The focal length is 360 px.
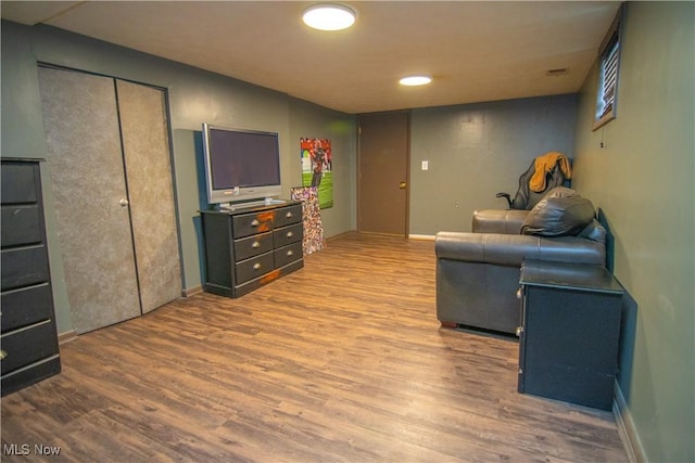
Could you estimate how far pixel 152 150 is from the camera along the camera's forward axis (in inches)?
125

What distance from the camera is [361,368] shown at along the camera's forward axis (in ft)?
7.41

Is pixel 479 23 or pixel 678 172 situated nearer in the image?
pixel 678 172

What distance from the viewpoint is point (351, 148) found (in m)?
6.61

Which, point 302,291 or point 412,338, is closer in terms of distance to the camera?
point 412,338

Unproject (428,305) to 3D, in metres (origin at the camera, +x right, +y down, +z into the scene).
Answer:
(0.73, 0.67, 3.26)

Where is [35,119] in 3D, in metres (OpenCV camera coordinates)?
(-2.04, -0.73, 2.36)

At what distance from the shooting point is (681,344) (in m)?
1.17

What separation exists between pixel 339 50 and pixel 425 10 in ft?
3.09

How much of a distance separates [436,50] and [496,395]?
2.61 metres

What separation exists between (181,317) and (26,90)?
6.30ft

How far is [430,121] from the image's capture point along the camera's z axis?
233 inches

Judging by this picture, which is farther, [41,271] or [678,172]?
[41,271]

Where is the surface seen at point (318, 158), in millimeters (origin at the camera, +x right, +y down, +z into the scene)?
(-450, -1138, 5648)

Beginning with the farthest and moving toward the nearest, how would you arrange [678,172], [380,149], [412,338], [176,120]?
[380,149], [176,120], [412,338], [678,172]

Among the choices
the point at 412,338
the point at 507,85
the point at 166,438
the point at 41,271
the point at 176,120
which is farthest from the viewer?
the point at 507,85

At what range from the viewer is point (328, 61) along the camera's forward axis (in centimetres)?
328

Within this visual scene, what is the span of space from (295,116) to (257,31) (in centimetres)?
256

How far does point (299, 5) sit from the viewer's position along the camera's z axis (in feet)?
7.04

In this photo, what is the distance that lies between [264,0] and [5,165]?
5.41ft

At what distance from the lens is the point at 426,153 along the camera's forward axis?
6039mm

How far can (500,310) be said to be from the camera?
2.54 m

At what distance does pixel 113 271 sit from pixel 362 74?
9.67 feet
